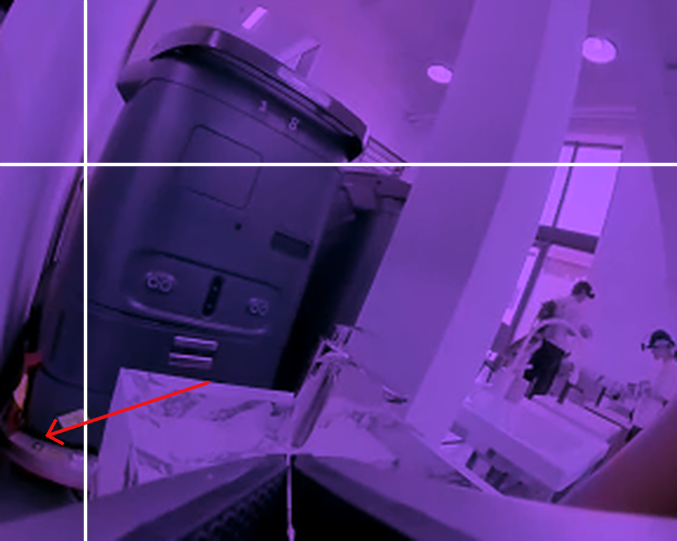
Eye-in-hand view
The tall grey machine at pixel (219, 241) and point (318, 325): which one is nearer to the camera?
The tall grey machine at pixel (219, 241)
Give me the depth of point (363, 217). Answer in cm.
114.1 cm
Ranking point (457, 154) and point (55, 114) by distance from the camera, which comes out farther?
Point (457, 154)
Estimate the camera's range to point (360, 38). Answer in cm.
513.4 cm
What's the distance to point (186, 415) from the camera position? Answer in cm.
37.7 cm
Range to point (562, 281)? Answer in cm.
526.4 cm
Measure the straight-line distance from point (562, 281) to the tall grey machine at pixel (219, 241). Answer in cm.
594.2 cm
